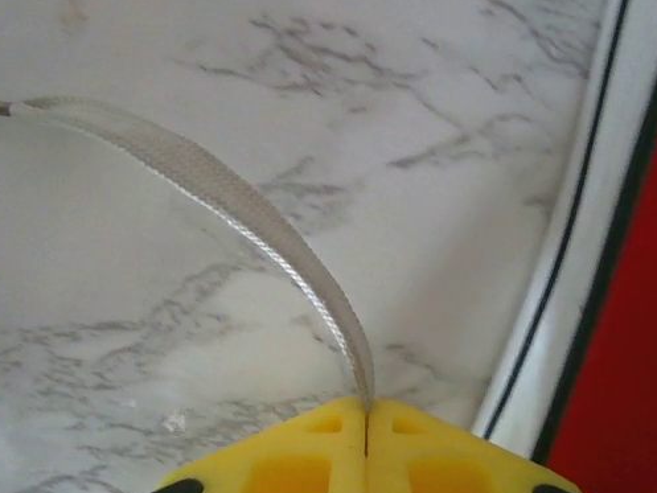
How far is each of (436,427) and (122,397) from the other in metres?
0.064

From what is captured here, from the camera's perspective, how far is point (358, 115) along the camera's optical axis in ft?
0.327

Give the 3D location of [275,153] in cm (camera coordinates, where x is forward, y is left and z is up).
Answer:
(10.0, 1.0, 1.8)

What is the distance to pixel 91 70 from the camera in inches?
3.85

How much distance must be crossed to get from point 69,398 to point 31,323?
0.055 feet

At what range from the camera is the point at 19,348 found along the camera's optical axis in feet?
0.340

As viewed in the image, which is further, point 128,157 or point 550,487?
point 128,157

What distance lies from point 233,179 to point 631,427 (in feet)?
0.317

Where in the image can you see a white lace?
(269, 233)

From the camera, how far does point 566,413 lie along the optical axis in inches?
4.13

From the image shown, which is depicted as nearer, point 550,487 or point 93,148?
point 550,487

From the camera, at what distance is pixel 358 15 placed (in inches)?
3.84

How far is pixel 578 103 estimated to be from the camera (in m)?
0.100

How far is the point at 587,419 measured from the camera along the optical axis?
104mm

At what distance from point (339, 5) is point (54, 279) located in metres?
0.075

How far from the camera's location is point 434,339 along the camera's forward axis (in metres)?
0.105

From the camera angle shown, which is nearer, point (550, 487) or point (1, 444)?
point (550, 487)

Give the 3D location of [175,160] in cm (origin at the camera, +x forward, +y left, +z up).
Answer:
(9.4, 2.7, 1.5)
